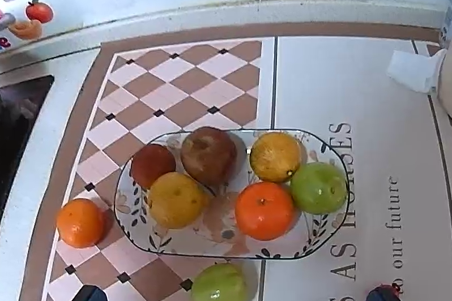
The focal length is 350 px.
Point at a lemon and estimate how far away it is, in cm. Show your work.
Pixel: (276, 155)
Opposite edges: (250, 153), (302, 160)
Size in the image = √((302 - 250)² + (160 - 153)²) = 52 px
Real size ≈ 5.6 cm
Distance = focal length × real size / size in the image = 350 × 5.6 / 52 = 37.7 cm
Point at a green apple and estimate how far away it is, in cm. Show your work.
Pixel: (220, 293)
Opposite edges: (191, 299), (245, 281)
Size in the image = √((245 - 191)² + (299 - 281)²) = 57 px
Real size ≈ 5.7 cm
Distance = focal length × real size / size in the image = 350 × 5.7 / 57 = 35.0 cm
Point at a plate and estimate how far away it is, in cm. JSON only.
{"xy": [213, 237], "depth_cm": 39.6}
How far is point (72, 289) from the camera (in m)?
0.412
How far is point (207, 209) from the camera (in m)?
0.415
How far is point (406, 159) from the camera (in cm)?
40.2
